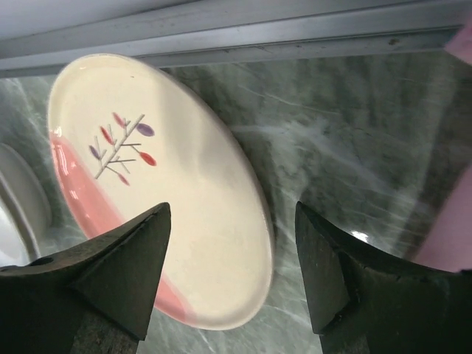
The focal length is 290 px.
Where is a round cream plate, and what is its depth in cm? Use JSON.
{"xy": [138, 144], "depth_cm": 19.5}
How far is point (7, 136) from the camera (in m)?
0.330
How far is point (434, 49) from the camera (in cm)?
9.8
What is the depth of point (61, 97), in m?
0.210
